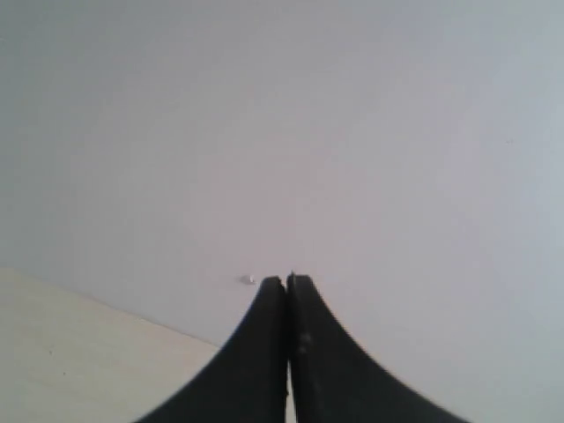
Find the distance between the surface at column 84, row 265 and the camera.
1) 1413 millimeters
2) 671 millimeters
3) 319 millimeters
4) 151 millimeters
2
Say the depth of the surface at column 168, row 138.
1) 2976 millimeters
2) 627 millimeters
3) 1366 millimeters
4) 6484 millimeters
2
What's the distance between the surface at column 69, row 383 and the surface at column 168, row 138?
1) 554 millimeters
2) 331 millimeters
2
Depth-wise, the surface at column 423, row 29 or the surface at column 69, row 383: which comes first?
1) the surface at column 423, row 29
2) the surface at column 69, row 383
2
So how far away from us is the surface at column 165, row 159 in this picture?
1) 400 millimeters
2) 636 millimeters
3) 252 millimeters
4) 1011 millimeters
2
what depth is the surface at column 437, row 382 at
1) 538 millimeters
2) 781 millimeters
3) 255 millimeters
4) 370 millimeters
2
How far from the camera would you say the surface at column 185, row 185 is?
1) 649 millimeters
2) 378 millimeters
1
